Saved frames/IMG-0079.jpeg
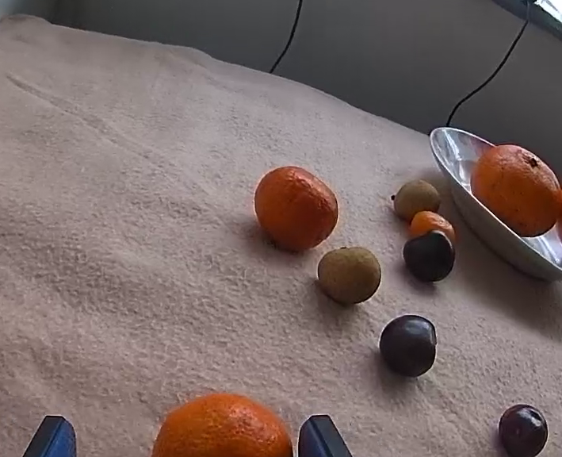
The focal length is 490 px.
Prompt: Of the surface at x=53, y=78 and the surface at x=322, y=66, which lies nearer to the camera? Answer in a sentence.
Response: The surface at x=53, y=78 and the surface at x=322, y=66 differ in depth, and the closer of them is the surface at x=53, y=78.

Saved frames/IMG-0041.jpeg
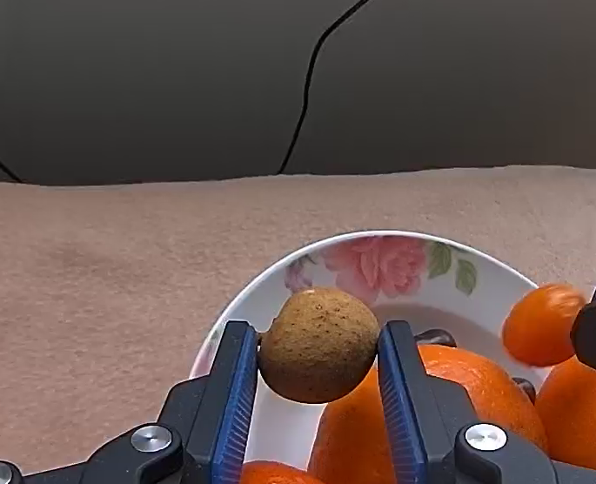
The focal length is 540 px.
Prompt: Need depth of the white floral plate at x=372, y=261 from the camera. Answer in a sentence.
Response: The range from the camera to the white floral plate at x=372, y=261 is 20.1 centimetres.

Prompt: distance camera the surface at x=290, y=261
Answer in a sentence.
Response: From where the picture was taken, the surface at x=290, y=261 is about 18.2 centimetres away.

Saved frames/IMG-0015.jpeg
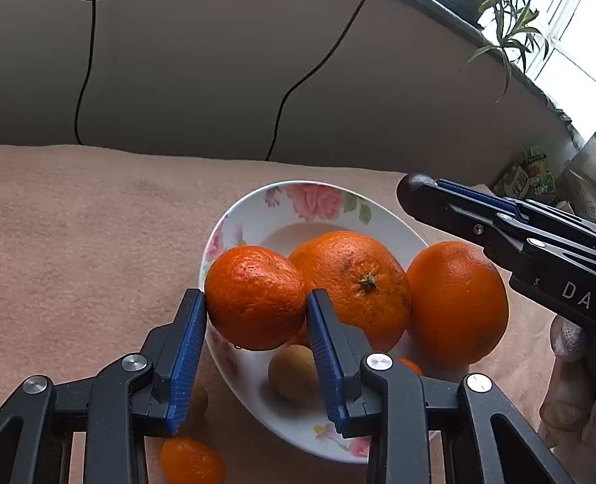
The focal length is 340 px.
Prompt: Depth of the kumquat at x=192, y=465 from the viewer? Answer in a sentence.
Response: The range from the camera to the kumquat at x=192, y=465 is 11.1 centimetres.

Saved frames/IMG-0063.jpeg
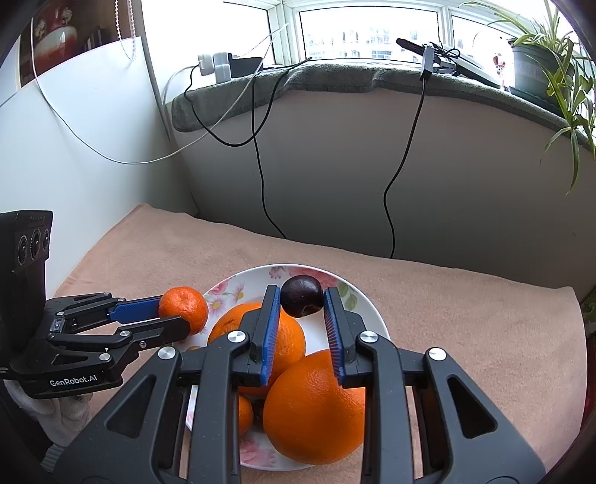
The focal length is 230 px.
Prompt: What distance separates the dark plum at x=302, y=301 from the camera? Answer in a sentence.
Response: Measured from the camera, the dark plum at x=302, y=301 is 11.7 centimetres away.

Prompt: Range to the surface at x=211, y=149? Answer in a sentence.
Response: Relative to the camera, the surface at x=211, y=149 sits at a depth of 42.8 centimetres.

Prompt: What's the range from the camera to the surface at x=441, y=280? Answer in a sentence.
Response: The z-distance from the camera to the surface at x=441, y=280 is 20.8 centimetres.

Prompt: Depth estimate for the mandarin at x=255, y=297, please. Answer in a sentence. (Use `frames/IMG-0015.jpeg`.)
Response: The camera depth at the mandarin at x=255, y=297 is 11.0 centimetres.

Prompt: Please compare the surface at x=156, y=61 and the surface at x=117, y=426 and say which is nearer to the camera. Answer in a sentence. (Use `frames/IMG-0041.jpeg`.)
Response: Of the surface at x=117, y=426 and the surface at x=156, y=61, the one nearer the lens is the surface at x=117, y=426.

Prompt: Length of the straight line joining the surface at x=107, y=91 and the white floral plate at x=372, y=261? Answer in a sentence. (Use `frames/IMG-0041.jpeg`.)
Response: Going straight from the surface at x=107, y=91 to the white floral plate at x=372, y=261 covers 22.9 centimetres.

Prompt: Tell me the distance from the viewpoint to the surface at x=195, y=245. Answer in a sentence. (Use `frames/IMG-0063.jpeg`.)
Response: The depth of the surface at x=195, y=245 is 30.1 centimetres.

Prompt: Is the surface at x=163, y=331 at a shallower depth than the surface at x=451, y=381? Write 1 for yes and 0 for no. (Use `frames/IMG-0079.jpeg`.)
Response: 1

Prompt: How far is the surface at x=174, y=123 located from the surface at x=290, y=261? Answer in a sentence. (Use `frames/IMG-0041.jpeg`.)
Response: In the real scene, the surface at x=174, y=123 and the surface at x=290, y=261 are separated by 23.1 centimetres, point to point.

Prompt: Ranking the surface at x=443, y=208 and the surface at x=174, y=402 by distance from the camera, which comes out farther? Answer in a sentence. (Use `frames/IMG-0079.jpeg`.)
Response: In terms of distance to the camera, between the surface at x=443, y=208 and the surface at x=174, y=402 the larger belongs to the surface at x=443, y=208.

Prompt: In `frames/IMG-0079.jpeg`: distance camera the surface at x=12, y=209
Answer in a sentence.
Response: The distance between the camera and the surface at x=12, y=209 comes out to 18.0 centimetres.

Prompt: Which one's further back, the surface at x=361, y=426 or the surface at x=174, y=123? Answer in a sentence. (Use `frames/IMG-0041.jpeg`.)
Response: Of the surface at x=361, y=426 and the surface at x=174, y=123, the more remote from the camera is the surface at x=174, y=123.

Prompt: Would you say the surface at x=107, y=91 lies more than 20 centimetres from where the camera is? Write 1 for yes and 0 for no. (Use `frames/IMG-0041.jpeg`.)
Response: 1

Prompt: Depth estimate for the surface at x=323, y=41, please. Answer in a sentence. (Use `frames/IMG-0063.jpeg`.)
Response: The depth of the surface at x=323, y=41 is 79.0 centimetres.

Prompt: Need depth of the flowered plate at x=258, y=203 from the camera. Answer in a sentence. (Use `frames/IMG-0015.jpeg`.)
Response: From the look of it, the flowered plate at x=258, y=203 is 20.0 centimetres from the camera.

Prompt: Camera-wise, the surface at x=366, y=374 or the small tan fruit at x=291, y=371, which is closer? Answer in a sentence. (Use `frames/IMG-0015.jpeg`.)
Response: Between the surface at x=366, y=374 and the small tan fruit at x=291, y=371, the lens is nearest to the surface at x=366, y=374.

